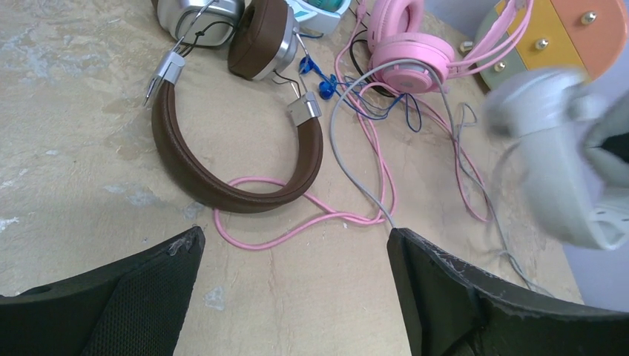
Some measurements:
the brown headphones at [262, 47] forward distance from tips along the gripper's axis ... 7.6 inches
gripper approach offset of the pink headphones at [396, 40] ... 12.5 inches
the pink headphones at [396, 40] left or right of hand ... right
the brown headphones at [262, 47] left or right of hand ... left
